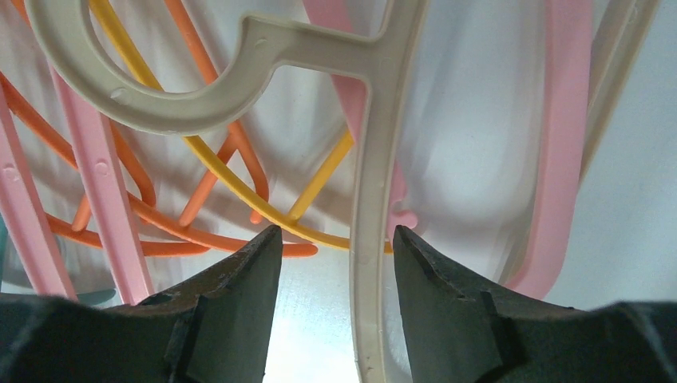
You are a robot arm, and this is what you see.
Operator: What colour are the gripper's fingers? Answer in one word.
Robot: Black
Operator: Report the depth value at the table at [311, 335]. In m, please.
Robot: about 0.215 meters
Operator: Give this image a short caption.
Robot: Gripper above colourful plastic pieces
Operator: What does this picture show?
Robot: A black two-fingered gripper is positioned over a pale grey, hook-shaped plastic piece, with pink, orange and yellow plastic pieces lying on a white surface around it.
